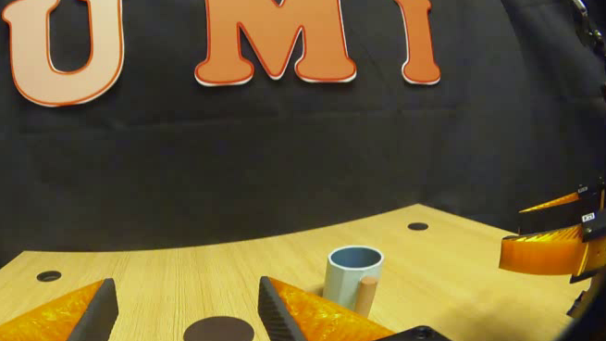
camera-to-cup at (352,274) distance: 14.6 inches
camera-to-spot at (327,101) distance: 25.6 inches
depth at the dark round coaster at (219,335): 13.6 inches
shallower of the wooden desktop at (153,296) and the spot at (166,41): The wooden desktop at (153,296)
